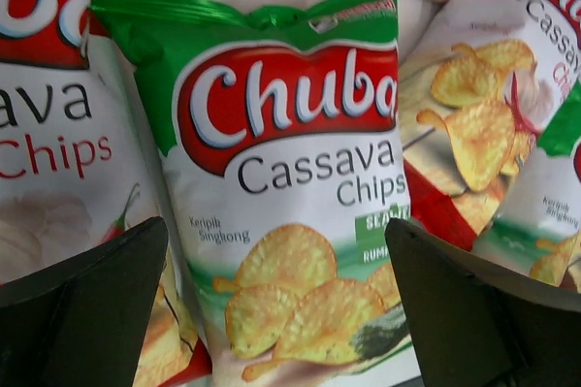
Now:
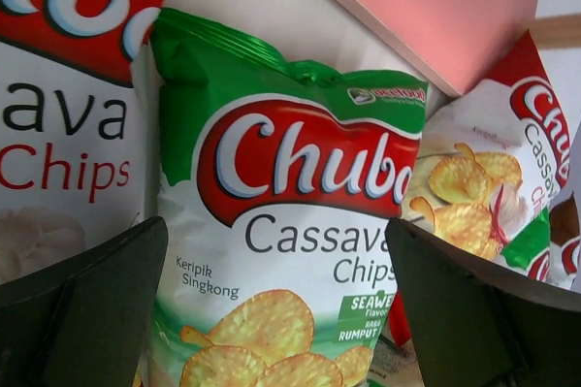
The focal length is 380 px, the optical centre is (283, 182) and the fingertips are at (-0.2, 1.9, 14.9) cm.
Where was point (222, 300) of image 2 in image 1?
[237, 245]
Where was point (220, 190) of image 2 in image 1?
[204, 146]
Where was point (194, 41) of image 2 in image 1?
[143, 19]
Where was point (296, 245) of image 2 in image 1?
[291, 179]
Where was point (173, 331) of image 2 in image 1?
[207, 285]
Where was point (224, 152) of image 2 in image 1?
[197, 111]
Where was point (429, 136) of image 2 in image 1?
[425, 48]
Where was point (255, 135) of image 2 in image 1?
[220, 87]
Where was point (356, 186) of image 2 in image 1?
[334, 109]
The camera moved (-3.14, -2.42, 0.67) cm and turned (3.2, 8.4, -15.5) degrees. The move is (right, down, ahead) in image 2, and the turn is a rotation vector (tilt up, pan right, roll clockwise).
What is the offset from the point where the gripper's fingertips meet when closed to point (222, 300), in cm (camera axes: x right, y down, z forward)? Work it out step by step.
In image 1: (237, 245)
Lens distortion: small
With the camera's turn undone = (237, 245) rotated by (-3.2, -8.4, 15.5) degrees = (160, 246)
Parallax in x = 160 - 222 = -62 px
Pixels from centre = 160 - 283 = -123 px
Depth = (focal length · move right - pixels from centre · move ahead) / parallax = (380 · (-3.14) - (-123) · 0.67) / (-62) = (-1193.2 - (-82.41)) / (-62) = -1110.79 / (-62) = 17.9 cm
Right of the camera = (x - centre x) · depth / focal length = (222 - 283) · 17.9 / 380 = -2.9 cm
Down from the camera = (y - centre y) · depth / focal length = (300 - 182) · 17.9 / 380 = 5.6 cm
Offset = (right, down, depth) - fingertips = (-2.9, 5.6, 17.9) - (-0.2, 1.9, 14.9) = (-2.7, 3.7, 3.0) cm
Would the fingertips close on that exact spot? no
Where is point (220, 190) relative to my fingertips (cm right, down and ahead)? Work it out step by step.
In image 1: (204, 146)
Lens distortion: small
With the camera's turn undone = (204, 146) rotated by (-3.2, -8.4, 15.5) degrees = (155, 138)
Parallax in x = 155 - 220 = -65 px
Pixels from centre = 155 - 283 = -128 px
Depth = (focal length · move right - pixels from centre · move ahead) / parallax = (380 · (-3.14) - (-128) · 0.67) / (-65) = (-1193.2 - (-85.76)) / (-65) = -1107.44 / (-65) = 17.0 cm
Right of the camera = (x - centre x) · depth / focal length = (220 - 283) · 17.0 / 380 = -2.8 cm
Down from the camera = (y - centre y) · depth / focal length = (190 - 182) · 17.0 / 380 = 0.4 cm
Offset = (right, down, depth) - fingertips = (-2.8, 0.4, 17.0) - (-0.2, 1.9, 14.9) = (-2.6, -1.5, 2.1) cm
Would the fingertips close on that exact spot? no
